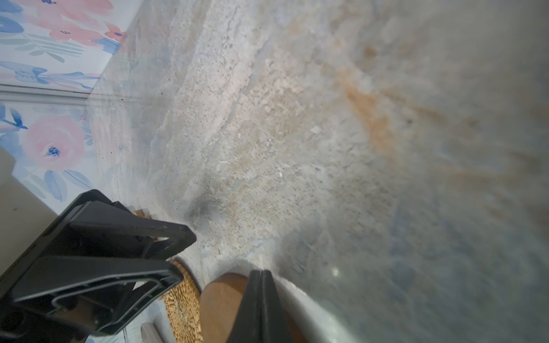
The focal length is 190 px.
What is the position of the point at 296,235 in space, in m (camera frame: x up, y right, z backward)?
(-0.028, 0.017, -0.088)

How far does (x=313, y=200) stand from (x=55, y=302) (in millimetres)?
140

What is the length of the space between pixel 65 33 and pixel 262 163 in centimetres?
36.2

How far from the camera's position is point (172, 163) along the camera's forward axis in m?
0.175

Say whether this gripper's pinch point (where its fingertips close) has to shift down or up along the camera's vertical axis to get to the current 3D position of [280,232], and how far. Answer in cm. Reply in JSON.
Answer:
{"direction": "up", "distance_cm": 2.2}

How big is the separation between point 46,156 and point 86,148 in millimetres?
88

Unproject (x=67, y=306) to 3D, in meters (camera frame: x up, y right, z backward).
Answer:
(-0.071, -0.108, -0.108)

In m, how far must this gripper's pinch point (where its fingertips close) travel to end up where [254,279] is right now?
0.012

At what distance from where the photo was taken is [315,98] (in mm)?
73

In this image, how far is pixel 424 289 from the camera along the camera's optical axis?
0.189ft

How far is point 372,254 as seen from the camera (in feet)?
0.218

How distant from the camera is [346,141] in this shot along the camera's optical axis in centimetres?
6.7

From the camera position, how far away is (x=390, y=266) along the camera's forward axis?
0.063 meters

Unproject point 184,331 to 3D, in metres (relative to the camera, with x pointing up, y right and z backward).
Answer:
(-0.155, -0.076, -0.198)

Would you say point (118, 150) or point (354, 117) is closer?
point (354, 117)

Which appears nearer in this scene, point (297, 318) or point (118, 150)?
point (297, 318)

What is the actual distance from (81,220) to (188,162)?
0.076 metres

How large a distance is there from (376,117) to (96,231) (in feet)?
0.551

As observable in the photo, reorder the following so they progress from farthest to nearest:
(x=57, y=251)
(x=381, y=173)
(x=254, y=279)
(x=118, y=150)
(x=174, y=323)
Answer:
(x=118, y=150)
(x=174, y=323)
(x=57, y=251)
(x=254, y=279)
(x=381, y=173)

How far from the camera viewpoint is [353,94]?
64 millimetres

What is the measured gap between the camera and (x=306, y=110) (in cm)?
7.6

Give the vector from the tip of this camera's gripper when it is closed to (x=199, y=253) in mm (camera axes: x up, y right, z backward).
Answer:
(-14, -50, -68)

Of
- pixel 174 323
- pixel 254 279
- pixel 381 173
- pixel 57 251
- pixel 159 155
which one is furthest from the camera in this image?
pixel 174 323

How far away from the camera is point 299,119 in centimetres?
7.9

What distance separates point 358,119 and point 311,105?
1.9 cm

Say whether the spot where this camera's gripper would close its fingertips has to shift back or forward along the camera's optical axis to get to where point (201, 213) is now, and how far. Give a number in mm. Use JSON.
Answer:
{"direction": "forward", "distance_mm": 55}

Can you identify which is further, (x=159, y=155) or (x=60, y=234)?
(x=159, y=155)
